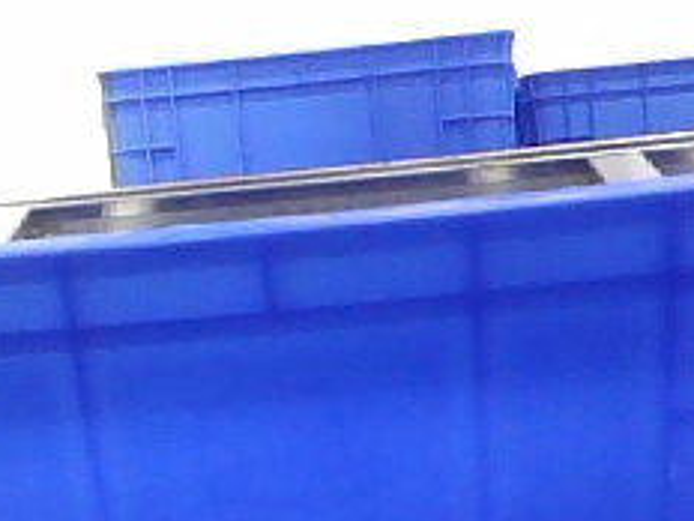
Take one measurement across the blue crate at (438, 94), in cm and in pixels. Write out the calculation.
Real span ≈ 41.2 cm
Edges: (109, 130), (511, 89)
Span in the image = √((511 − 109)² + (130 − 89)²) = 404 px
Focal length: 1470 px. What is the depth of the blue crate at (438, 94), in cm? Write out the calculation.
Depth = focal length × real span / span in the image = 1470 × 41.2 / 404 = 149.9 cm
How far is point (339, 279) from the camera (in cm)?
50.0
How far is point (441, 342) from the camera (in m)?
0.51
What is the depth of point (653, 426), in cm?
51.8
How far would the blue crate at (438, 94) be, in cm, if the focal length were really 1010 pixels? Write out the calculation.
Depth = focal length × real span / span in the image = 1010 × 41.2 / 404 = 103.0 cm
